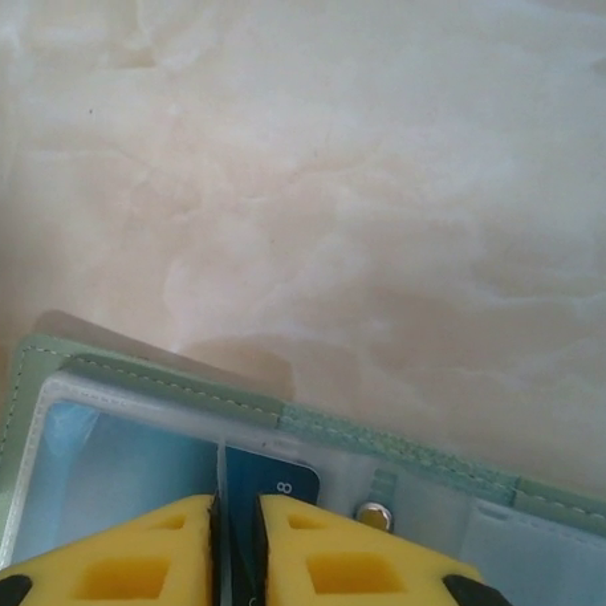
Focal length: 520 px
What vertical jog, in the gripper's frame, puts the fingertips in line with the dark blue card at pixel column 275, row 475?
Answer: 0.5 centimetres up
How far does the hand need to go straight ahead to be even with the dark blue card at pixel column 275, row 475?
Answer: 0.6 centimetres
